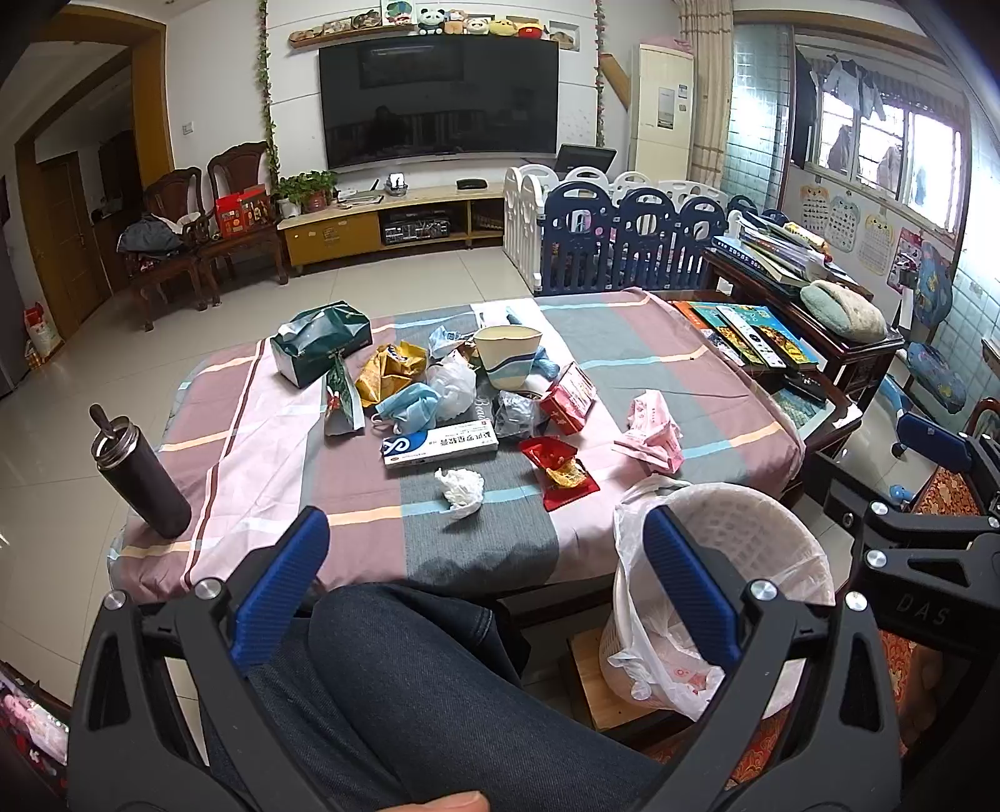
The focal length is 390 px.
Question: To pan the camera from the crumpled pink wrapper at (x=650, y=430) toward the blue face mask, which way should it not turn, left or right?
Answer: right

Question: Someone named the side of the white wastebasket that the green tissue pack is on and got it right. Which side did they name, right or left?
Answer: left

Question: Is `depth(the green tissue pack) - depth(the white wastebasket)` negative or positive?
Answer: positive

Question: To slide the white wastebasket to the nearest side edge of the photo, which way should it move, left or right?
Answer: right

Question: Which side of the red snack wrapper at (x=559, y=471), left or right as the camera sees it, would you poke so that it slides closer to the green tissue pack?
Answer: right

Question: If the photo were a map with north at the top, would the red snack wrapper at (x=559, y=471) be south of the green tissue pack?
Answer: yes

